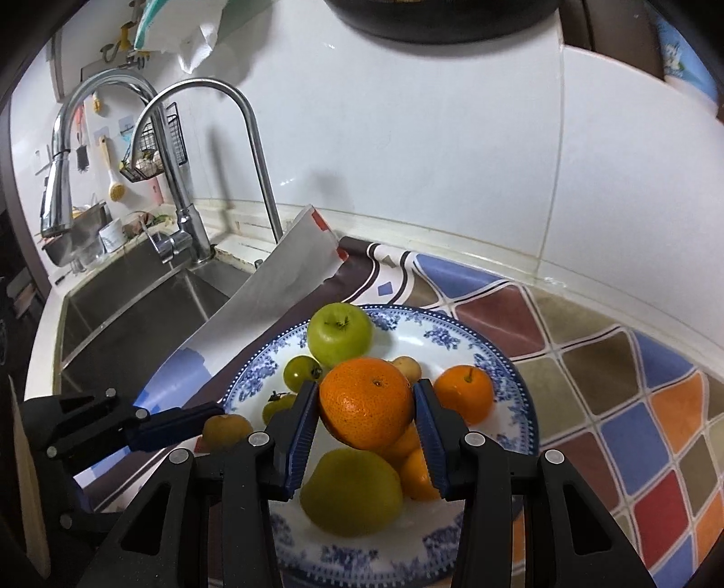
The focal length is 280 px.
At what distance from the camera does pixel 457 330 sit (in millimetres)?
218

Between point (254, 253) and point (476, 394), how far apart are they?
367 millimetres

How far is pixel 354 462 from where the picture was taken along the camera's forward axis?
0.383 ft

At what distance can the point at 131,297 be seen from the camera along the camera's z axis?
1.280 feet

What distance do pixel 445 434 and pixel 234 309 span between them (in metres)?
0.211

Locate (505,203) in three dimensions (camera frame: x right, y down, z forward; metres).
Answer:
(0.115, -0.089, 0.197)

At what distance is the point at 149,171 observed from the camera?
41.0cm

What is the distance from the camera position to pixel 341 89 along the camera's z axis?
20.8 cm

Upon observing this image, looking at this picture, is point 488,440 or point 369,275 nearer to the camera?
point 488,440

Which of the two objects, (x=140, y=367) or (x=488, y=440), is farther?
(x=140, y=367)

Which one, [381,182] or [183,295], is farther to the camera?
[183,295]

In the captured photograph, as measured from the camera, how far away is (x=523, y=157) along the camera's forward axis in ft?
0.537

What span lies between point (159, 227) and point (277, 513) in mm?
886

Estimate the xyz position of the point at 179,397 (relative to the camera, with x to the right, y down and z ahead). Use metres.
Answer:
(-0.172, 0.079, 0.207)

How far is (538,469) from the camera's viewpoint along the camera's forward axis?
0.209ft

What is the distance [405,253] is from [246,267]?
25.0 centimetres

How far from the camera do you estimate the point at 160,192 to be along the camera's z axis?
2.339ft

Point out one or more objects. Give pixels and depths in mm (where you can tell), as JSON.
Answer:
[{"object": "coloured diamond-pattern mat", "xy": [634, 430]}, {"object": "plate", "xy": [512, 376], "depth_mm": 177}, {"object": "large orange", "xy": [365, 400], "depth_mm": 104}, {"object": "green apple", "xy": [340, 334], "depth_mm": 186}, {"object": "sink", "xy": [136, 312], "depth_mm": 349}, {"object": "yellow-green pear", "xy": [351, 495], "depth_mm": 104}]
